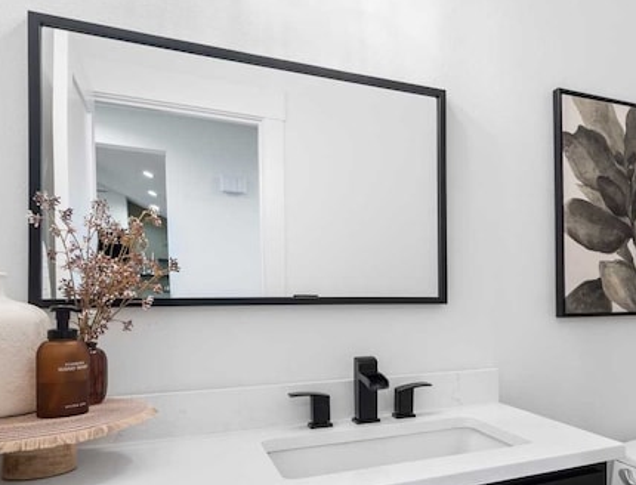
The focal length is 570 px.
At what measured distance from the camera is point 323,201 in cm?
153

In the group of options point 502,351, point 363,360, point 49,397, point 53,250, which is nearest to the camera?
point 49,397

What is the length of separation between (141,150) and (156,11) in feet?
1.13

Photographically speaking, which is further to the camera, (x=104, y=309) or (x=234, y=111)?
(x=234, y=111)

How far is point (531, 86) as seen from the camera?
181 cm

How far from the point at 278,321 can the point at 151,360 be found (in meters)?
0.32

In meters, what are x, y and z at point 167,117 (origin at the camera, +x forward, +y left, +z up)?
(1.38, 0.36, 0.30)

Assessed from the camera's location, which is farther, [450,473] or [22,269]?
[22,269]

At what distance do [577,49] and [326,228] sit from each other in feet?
3.71

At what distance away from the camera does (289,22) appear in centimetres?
150

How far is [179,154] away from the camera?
138 cm

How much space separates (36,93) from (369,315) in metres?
0.97

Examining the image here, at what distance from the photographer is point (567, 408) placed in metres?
1.86

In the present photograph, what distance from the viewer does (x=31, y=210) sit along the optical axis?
125 centimetres

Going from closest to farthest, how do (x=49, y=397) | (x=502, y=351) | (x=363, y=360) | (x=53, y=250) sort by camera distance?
(x=49, y=397) < (x=53, y=250) < (x=363, y=360) < (x=502, y=351)

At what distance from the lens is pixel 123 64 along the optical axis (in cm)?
134

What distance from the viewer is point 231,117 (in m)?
1.43

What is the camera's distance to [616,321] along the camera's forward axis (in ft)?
6.42

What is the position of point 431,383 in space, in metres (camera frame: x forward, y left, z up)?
(1.58, -0.31, -0.39)

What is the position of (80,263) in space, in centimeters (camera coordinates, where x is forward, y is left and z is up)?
(116, 47, -4)

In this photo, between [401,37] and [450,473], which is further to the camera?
[401,37]

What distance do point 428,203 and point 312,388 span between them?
61 cm

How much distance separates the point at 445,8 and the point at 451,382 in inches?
43.6
